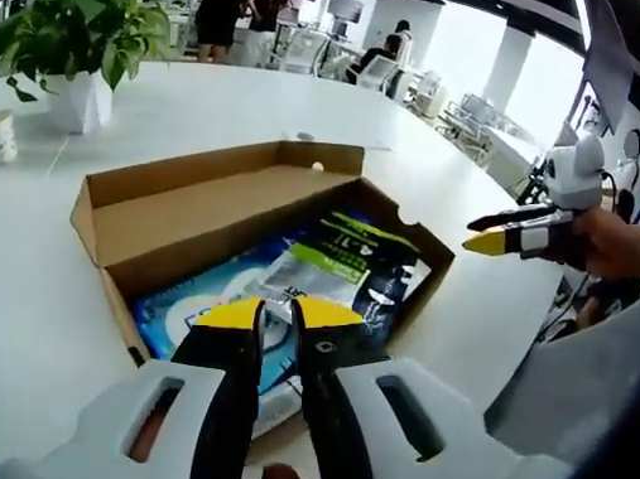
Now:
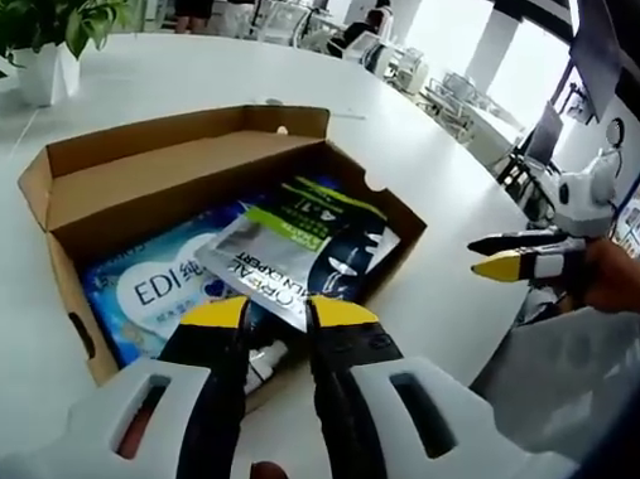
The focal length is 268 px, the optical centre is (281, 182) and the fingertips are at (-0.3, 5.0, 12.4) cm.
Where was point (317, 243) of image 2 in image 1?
[358, 276]
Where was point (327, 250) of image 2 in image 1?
[367, 282]
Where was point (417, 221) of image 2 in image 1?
[446, 252]
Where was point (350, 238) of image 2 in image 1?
[386, 271]
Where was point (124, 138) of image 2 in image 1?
[165, 172]
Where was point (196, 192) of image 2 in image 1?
[244, 230]
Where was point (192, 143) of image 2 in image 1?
[231, 178]
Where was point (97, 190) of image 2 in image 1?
[145, 226]
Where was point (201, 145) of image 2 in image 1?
[240, 180]
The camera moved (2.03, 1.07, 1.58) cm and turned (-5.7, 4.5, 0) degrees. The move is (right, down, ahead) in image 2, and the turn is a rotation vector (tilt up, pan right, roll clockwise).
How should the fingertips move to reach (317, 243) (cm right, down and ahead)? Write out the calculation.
In image 1: (358, 276)
Lens distortion: too large to triangulate
Estimated depth ~ 21.7 cm
Right of the camera ~ 3.0 cm
Down from the camera ~ 5.1 cm
From the fingertips = (right, down, depth) - fingertips = (3.0, 5.1, 21.7) - (-0.3, 5.0, 12.4) = (3.3, 0.1, 9.3) cm
Between the fingers? no
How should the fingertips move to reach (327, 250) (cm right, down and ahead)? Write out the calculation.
In image 1: (367, 282)
Lens distortion: too large to triangulate
Estimated depth ~ 21.4 cm
Right of the camera ~ 3.8 cm
Down from the camera ~ 5.6 cm
From the fingertips = (right, down, depth) - fingertips = (3.8, 5.6, 21.4) - (-0.3, 5.0, 12.4) = (4.1, 0.6, 9.0) cm
Between the fingers? no
